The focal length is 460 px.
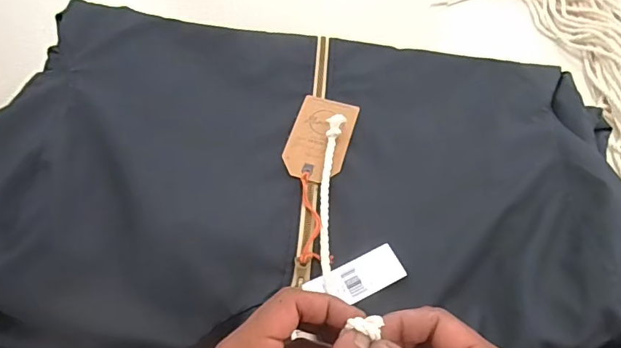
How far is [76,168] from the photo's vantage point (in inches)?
15.84

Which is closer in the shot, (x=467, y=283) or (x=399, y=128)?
(x=467, y=283)

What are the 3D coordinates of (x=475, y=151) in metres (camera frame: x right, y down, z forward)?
(0.164, -0.022, 0.447)

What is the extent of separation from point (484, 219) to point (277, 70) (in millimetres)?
263

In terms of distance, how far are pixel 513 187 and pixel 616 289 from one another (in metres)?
0.118

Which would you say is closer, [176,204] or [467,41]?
[176,204]

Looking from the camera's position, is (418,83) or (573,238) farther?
(418,83)

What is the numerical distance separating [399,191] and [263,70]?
19.9 cm

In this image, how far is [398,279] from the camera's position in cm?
37.5

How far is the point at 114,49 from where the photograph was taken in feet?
1.594

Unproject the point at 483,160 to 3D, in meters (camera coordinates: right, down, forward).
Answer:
(0.169, -0.014, 0.441)

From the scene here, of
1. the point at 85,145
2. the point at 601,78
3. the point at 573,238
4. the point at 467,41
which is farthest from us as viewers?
the point at 467,41

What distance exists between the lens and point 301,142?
455mm

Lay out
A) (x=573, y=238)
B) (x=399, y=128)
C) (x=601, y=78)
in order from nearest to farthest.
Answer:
(x=573, y=238), (x=399, y=128), (x=601, y=78)

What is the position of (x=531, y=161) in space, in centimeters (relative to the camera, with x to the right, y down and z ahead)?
(21.0, -1.2, 42.7)

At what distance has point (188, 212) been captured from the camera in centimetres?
39.8

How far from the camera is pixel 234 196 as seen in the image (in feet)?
1.359

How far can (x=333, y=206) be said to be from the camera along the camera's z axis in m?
0.416

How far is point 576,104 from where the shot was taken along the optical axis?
0.474 m

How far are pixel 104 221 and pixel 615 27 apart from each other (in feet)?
2.583

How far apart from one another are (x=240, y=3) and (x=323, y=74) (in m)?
0.540

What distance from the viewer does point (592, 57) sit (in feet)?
2.345

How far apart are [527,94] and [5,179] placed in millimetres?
503
